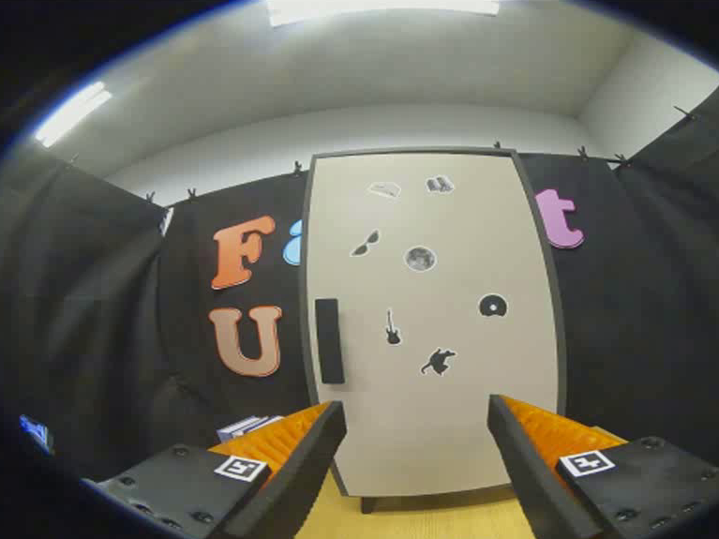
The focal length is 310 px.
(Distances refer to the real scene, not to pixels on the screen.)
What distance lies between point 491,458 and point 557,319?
282mm

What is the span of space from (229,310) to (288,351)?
0.27 m

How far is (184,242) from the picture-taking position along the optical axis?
1153 mm

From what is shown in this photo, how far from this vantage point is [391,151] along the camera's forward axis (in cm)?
53.7

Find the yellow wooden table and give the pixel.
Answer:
(418, 531)

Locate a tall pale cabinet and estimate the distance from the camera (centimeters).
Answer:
(432, 324), 43.2 centimeters

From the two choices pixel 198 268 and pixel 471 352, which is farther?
pixel 198 268

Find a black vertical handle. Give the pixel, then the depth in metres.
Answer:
[329,341], 0.430 metres

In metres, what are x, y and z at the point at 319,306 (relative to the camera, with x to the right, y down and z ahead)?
(-0.059, 0.061, 0.439)

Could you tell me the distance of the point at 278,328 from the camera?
0.92 meters

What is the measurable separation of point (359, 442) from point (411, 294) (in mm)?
284

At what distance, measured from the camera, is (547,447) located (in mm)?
75

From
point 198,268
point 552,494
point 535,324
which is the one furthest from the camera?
point 198,268

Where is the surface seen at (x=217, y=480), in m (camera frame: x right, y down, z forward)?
(-0.046, 0.066, 0.060)

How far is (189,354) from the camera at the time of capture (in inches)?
37.49

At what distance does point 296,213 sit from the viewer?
1121mm

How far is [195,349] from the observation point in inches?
37.75

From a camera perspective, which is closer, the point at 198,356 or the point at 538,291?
the point at 538,291

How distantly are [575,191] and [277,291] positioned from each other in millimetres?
1136

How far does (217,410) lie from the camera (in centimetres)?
87.6
